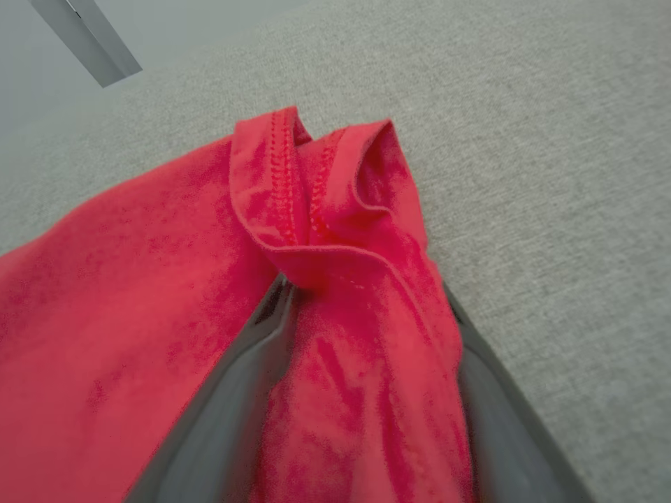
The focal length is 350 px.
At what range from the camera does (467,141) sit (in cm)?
12.3

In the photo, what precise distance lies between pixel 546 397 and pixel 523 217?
0.166ft

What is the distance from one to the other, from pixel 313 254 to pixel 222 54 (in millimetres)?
209

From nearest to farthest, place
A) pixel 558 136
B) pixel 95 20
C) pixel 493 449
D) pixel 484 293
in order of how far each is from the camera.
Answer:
pixel 493 449 < pixel 484 293 < pixel 558 136 < pixel 95 20

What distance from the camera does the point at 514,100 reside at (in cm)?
12.9

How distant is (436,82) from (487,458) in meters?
0.141

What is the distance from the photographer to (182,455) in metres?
0.059

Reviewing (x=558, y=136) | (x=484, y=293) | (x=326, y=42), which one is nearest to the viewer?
(x=484, y=293)

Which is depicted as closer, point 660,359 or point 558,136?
point 660,359

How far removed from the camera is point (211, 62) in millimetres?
223

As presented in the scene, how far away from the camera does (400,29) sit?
18.2 centimetres

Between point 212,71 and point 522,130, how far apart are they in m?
0.183

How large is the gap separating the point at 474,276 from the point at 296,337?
0.170 ft

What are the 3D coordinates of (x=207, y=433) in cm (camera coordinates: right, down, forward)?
(-2.3, 3.3, 6.3)

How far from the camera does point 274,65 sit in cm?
19.4

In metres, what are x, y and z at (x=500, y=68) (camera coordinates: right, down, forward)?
(0.070, -0.078, 0.142)

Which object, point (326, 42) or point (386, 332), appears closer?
point (386, 332)

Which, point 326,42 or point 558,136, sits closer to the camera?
point 558,136

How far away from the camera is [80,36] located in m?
0.490

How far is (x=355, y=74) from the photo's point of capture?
0.165 meters

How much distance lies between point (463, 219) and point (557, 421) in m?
0.058

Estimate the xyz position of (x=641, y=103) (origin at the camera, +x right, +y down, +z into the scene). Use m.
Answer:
(0.108, -0.052, 0.114)

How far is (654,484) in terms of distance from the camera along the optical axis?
2.50 inches
